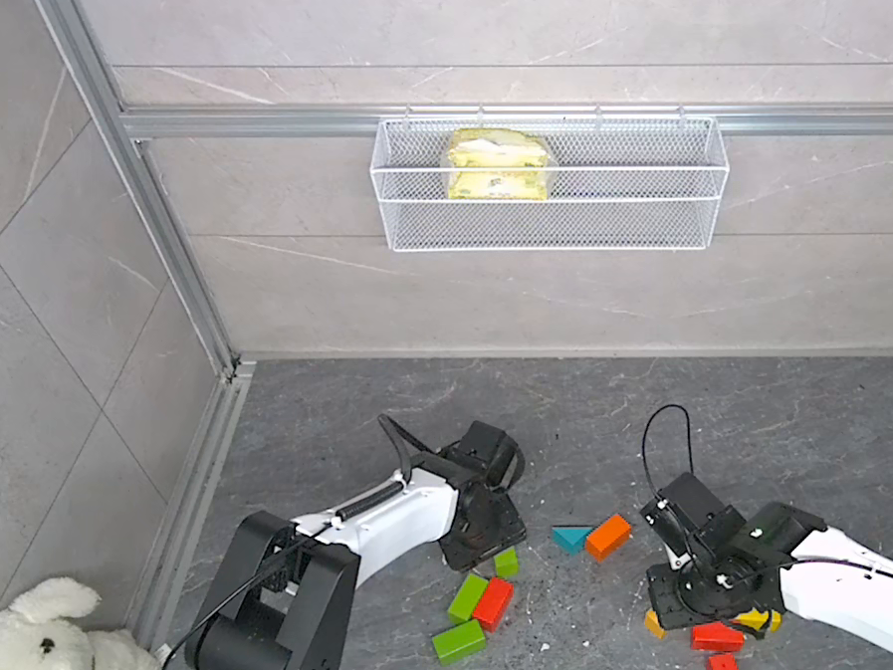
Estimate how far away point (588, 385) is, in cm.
119.5
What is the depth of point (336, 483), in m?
1.076
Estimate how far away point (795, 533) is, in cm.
59.5
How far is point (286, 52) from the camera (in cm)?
88.7
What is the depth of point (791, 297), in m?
1.172
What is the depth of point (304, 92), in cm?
92.2
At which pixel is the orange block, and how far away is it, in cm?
(610, 536), 98.1 cm
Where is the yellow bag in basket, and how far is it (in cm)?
(486, 164), 89.2 cm
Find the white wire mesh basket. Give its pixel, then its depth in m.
(609, 191), 0.901 m
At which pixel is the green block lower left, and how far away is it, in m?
(451, 645), 0.887 m
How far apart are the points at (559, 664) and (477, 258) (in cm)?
60.5
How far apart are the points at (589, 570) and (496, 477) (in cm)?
25.5
